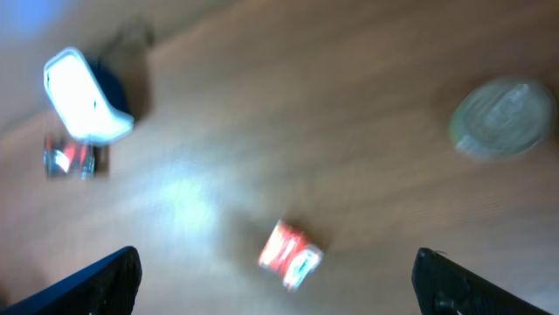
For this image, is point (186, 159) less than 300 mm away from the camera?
No

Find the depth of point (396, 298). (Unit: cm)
About 33.6 cm

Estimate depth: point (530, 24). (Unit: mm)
About 303 mm

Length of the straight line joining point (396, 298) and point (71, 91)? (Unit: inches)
About 21.6 in

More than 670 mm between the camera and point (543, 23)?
No

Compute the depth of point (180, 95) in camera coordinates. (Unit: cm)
About 45.8 cm

